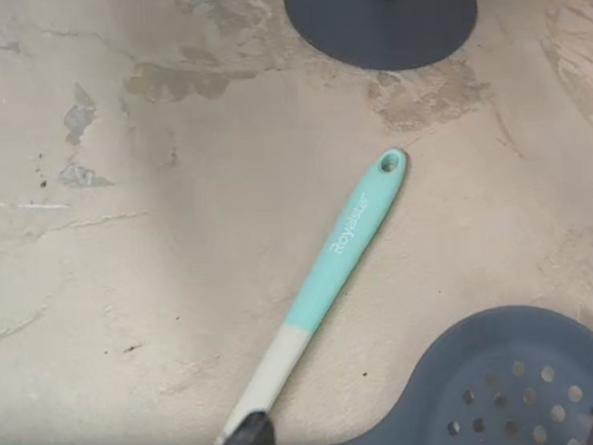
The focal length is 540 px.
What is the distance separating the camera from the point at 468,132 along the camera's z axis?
31.6 centimetres

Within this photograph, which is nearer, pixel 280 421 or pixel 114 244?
pixel 280 421

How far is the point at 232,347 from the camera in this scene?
26.8 cm

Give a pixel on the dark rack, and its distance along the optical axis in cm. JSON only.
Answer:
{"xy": [378, 1], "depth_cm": 36.9}

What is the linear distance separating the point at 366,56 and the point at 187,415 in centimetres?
21.6

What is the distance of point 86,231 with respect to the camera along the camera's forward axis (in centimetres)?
30.2

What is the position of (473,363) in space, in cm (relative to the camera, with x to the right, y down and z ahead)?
(7.8, 5.7, 23.3)

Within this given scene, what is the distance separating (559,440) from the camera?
20.7 cm

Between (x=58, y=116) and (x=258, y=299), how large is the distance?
159 mm

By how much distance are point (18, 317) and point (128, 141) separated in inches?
3.79

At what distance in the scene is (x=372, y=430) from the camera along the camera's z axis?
237 millimetres

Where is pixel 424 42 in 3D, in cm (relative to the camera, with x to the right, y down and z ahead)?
(8.8, -11.5, 35.0)

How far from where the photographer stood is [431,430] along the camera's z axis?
231 millimetres

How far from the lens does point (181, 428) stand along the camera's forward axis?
0.836 feet

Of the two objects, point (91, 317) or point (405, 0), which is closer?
point (91, 317)

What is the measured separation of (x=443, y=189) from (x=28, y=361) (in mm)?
206

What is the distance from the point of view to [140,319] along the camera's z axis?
0.279 metres

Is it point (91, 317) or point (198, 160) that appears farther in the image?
point (198, 160)
